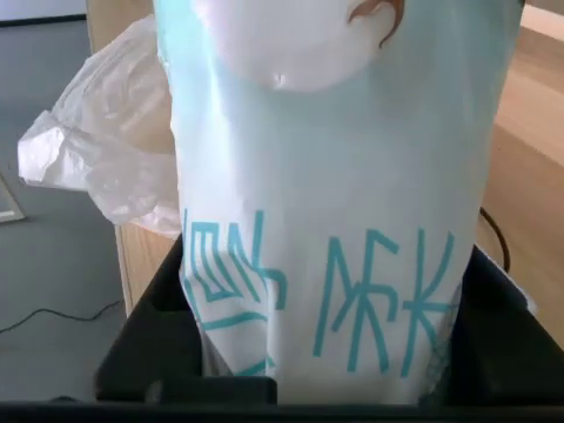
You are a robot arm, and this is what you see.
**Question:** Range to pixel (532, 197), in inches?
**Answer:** Close to 15.9 in.

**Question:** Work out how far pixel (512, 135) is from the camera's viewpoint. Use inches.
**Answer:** It's 19.7 in away.

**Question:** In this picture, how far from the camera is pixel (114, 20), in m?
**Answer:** Depth: 0.908 m.

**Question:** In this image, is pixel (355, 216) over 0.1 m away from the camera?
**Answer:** no

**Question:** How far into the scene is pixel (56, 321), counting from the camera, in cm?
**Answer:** The camera is 135.2 cm from pixel (56, 321).

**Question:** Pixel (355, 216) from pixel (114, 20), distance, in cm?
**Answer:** ~103.7 cm

